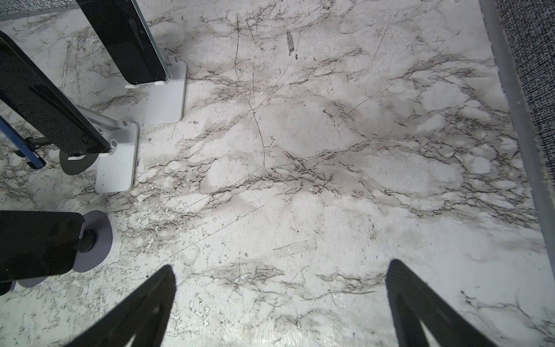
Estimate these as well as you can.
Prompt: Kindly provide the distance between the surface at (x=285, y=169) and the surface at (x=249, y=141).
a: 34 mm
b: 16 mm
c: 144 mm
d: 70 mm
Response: d: 70 mm

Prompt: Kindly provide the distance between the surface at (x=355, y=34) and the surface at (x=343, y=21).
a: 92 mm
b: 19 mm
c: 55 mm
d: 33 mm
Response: d: 33 mm

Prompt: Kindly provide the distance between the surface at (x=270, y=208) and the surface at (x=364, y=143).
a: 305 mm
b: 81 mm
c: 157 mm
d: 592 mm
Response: c: 157 mm

